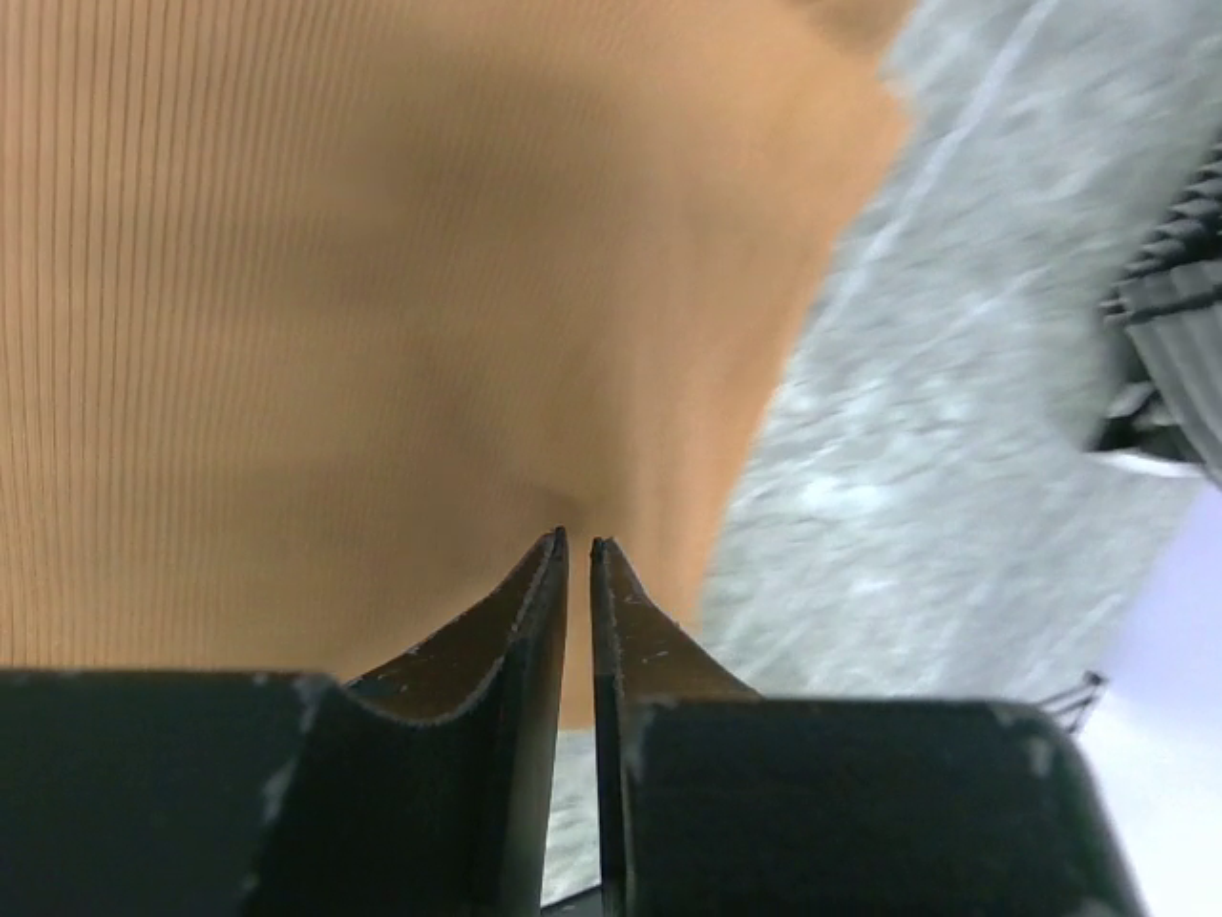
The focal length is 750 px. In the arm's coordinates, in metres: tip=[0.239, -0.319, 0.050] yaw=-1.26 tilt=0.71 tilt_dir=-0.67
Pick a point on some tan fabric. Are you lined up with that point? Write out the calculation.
Tan fabric: pixel (388, 287)
Going straight down, the gripper lands at: (527, 505)
Gap right in the image ≈ -0.023 m
Gap up in the image ≈ 0.050 m
Image right, in the arm's axes = (cos(yaw), sin(yaw)) = (cos(-1.26), sin(-1.26)) = (0.306, -0.952)
Image up, in the arm's axes = (-sin(yaw), cos(yaw)) = (0.952, 0.306)
Move = gap right * image right + gap up * image up = -0.023 * (0.306, -0.952) + 0.050 * (0.952, 0.306) = (0.041, 0.037) m
Goal = tip + move = (0.239, -0.319) + (0.041, 0.037) = (0.280, -0.282) m
Length of the move = sqrt(0.041^2 + 0.037^2) = 0.055 m
Lined up (within 0.02 m)? 0.055 >= 0.02, so no
